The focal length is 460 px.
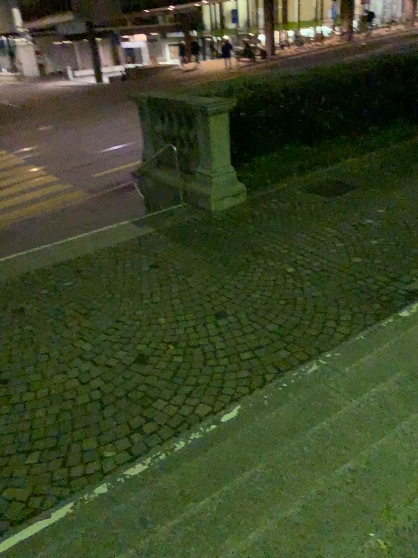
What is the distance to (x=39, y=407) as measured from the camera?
327 centimetres

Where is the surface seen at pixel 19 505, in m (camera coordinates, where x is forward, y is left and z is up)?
(2.52, 1.03, -1.27)

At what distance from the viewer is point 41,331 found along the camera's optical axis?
414 centimetres

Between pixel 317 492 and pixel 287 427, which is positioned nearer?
pixel 317 492

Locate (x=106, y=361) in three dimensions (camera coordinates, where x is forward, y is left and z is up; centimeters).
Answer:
(366, 81, -71)

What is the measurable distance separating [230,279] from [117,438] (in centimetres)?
221

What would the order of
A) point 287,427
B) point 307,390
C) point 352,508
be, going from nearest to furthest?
point 352,508
point 287,427
point 307,390

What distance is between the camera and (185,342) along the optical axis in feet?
12.5

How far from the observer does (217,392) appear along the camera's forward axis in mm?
3225

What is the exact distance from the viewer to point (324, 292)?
4.33 m

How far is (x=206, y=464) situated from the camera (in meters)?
2.38

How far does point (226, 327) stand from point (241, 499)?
2018 mm

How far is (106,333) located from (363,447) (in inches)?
98.4

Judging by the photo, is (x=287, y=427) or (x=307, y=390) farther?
(x=307, y=390)

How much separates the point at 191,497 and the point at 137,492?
1.10ft

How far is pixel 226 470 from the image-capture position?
7.45ft

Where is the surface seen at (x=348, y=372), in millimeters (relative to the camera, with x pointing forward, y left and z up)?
(2961, -903, -641)

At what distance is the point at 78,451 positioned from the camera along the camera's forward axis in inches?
113

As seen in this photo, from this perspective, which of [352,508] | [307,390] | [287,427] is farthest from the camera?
[307,390]

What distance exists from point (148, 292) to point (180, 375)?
1.37m

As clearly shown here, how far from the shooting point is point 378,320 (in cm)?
376

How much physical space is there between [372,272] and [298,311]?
1.02 metres
